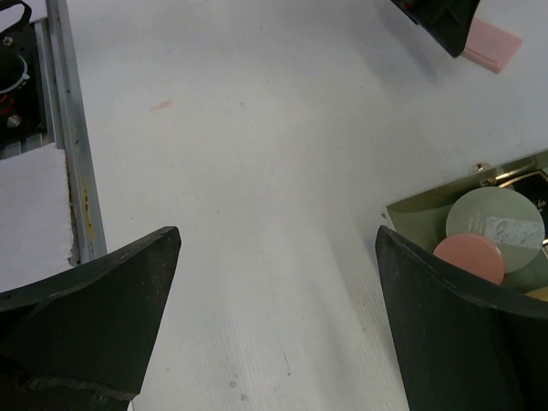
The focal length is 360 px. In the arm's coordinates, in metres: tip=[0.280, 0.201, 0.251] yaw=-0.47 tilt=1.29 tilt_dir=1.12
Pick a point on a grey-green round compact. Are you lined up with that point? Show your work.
Grey-green round compact: pixel (492, 229)
Spot straight below the gripper: (303, 302)
Gap right in the picture ~ 0.166 m
Gap up in the picture ~ 0.052 m
Picture right, in the arm's axes = (cos(yaw), sin(yaw)) = (cos(-0.47), sin(-0.47)) = (0.892, -0.453)
Picture up, in the arm's axes = (-sin(yaw), cos(yaw)) = (0.453, 0.892)
Move = gap right * picture right + gap up * picture up = 0.166 * (0.892, -0.453) + 0.052 * (0.453, 0.892) = (0.172, -0.029) m
New position = tip + move = (0.280, 0.201) + (0.172, -0.029) = (0.452, 0.172) m
Length of the move = sqrt(0.172**2 + (-0.029)**2) = 0.174 m
Lined up (within 0.02 m)? 0.174 >= 0.02, so no
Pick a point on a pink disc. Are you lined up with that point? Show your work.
Pink disc: pixel (468, 256)
Spot straight below the gripper: (303, 302)
Gap right in the picture ~ 0.142 m
Gap up in the picture ~ 0.028 m
Picture right, in the arm's axes = (cos(yaw), sin(yaw)) = (cos(-0.47), sin(-0.47)) = (0.892, -0.453)
Picture up, in the arm's axes = (-sin(yaw), cos(yaw)) = (0.453, 0.892)
Move = gap right * picture right + gap up * picture up = 0.142 * (0.892, -0.453) + 0.028 * (0.453, 0.892) = (0.139, -0.039) m
New position = tip + move = (0.280, 0.201) + (0.139, -0.039) = (0.419, 0.162) m
Length of the move = sqrt(0.139**2 + (-0.039)**2) = 0.144 m
Lined up (within 0.02 m)? 0.144 >= 0.02, so no
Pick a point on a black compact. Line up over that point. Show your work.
Black compact: pixel (545, 203)
Spot straight below the gripper: (303, 302)
Gap right in the picture ~ 0.222 m
Gap up in the picture ~ 0.078 m
Picture right, in the arm's axes = (cos(yaw), sin(yaw)) = (cos(-0.47), sin(-0.47)) = (0.892, -0.453)
Picture up, in the arm's axes = (-sin(yaw), cos(yaw)) = (0.453, 0.892)
Move = gap right * picture right + gap up * picture up = 0.222 * (0.892, -0.453) + 0.078 * (0.453, 0.892) = (0.233, -0.031) m
New position = tip + move = (0.280, 0.201) + (0.233, -0.031) = (0.513, 0.170) m
Length of the move = sqrt(0.233**2 + (-0.031)**2) = 0.235 m
Lined up before the move (within 0.02 m)? 0.235 >= 0.02, so no
